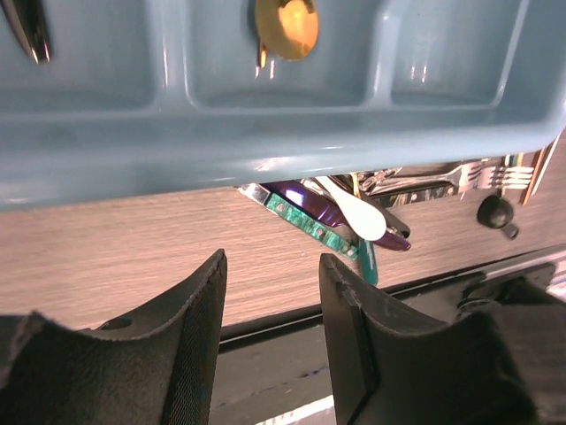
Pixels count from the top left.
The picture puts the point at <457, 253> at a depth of 401 mm.
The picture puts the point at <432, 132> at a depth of 187 mm.
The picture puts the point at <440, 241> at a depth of 378 mm.
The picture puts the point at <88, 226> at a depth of 213 mm.
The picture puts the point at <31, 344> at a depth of 33 mm.
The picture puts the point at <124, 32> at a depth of 166 mm.
